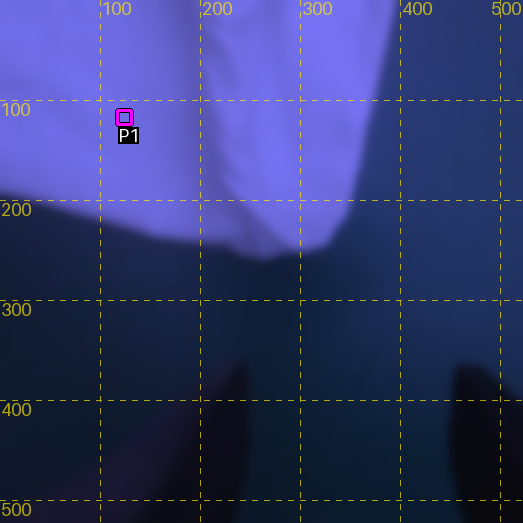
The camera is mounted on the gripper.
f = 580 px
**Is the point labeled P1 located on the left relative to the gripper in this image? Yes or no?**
Yes

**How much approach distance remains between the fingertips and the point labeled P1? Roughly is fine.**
About 5 inches

